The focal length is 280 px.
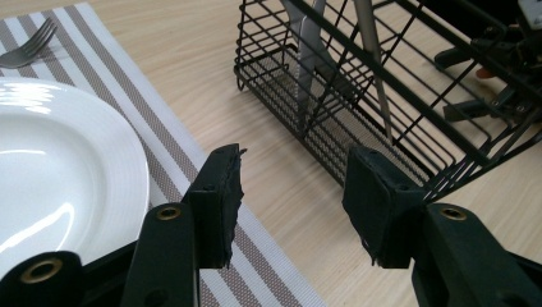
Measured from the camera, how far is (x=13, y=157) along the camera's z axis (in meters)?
0.212

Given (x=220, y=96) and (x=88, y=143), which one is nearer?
(x=88, y=143)

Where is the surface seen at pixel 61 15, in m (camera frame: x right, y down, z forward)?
(-0.234, -0.154, 0.308)

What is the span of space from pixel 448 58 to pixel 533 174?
17.0 cm

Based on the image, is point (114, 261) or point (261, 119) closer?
point (114, 261)

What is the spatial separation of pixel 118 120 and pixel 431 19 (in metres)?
0.239

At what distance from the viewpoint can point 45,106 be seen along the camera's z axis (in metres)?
0.213

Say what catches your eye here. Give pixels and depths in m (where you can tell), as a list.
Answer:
- plate (56, 166): 0.214 m
- basket (358, 90)

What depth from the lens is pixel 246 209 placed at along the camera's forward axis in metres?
0.232

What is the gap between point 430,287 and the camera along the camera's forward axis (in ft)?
0.224

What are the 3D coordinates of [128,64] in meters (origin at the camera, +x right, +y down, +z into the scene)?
(-0.149, -0.093, 0.288)

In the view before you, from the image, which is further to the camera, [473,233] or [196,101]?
[196,101]

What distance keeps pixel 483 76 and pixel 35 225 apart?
508 millimetres

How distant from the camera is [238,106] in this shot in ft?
0.938

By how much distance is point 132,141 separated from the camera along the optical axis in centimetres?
20.7

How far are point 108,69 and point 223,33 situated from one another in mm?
137

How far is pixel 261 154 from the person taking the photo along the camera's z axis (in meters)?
0.262

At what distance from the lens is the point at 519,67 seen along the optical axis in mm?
297
